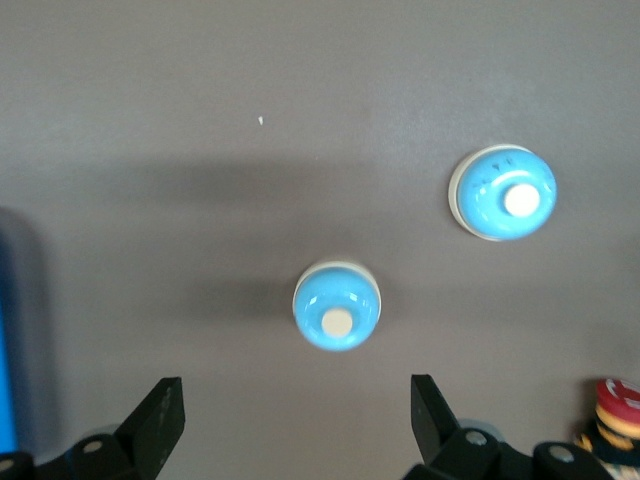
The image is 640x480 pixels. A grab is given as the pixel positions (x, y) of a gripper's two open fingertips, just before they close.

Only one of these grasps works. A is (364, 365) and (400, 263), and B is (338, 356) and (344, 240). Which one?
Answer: B

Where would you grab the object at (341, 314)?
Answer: [[281, 298], [392, 302]]

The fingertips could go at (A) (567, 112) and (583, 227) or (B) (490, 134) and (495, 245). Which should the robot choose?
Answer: B

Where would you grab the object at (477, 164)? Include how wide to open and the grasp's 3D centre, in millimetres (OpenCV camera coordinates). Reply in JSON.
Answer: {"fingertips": [[478, 252], [515, 130]], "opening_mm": 83, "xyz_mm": [117, -32, 258]}

